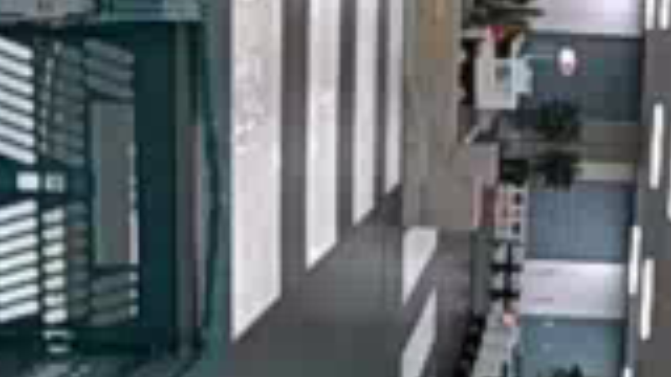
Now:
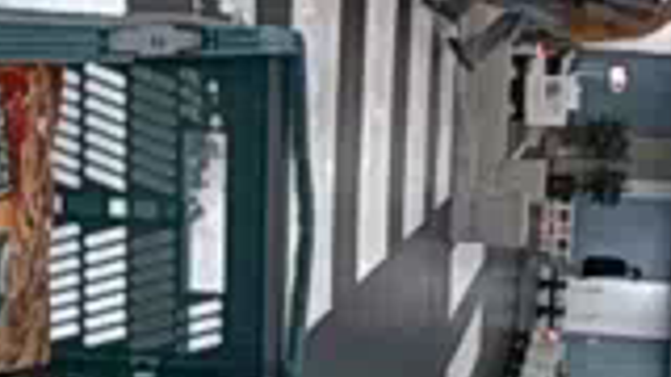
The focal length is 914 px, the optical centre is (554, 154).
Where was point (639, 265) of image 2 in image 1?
[593, 248]
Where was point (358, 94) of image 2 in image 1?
[303, 77]
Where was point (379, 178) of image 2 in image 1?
[327, 162]
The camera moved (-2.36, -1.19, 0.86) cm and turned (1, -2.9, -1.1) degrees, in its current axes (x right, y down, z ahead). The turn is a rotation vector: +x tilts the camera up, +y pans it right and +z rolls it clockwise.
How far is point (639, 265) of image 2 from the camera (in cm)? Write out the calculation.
Match in image 1: (593, 248)
Lens distortion: small
Without the rotation = (593, 248) rotated by (-1, 2.9, 1.1) degrees = (638, 266)
Disparity in x = 638 - 639 = -1 px, too small to triangulate
Depth: about 1394.5 cm
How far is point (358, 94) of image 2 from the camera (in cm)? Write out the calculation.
Match in image 1: (303, 77)
Lens distortion: small
Without the rotation = (303, 77) rotated by (-1, 2.9, 1.1) degrees = (354, 90)
Disparity in x = 354 - 358 = -4 px, too small to triangulate
Depth: about 389.5 cm
